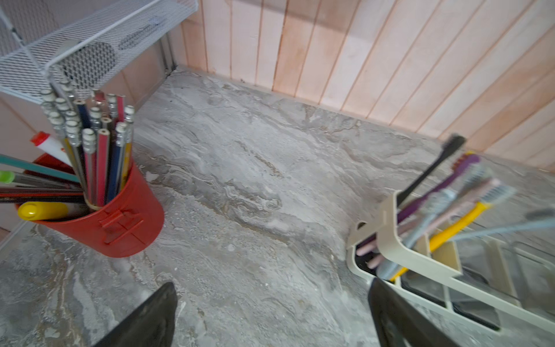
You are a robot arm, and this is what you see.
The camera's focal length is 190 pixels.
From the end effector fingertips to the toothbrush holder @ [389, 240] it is 7 inches.
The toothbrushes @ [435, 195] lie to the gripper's right.
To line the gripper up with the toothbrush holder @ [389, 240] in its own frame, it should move 5 inches to the right and 3 inches down.
